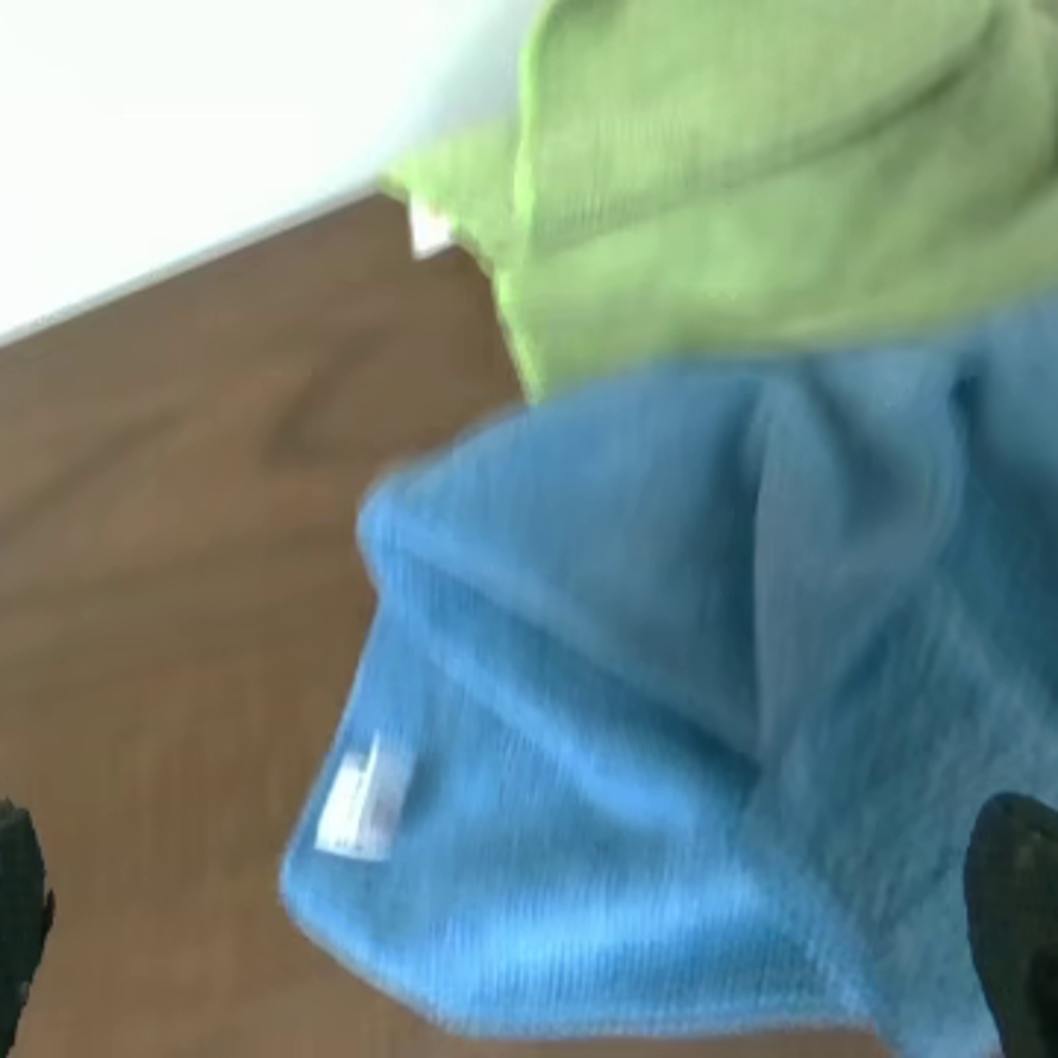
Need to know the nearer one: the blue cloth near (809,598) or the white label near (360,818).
It looks like the blue cloth is nearer.

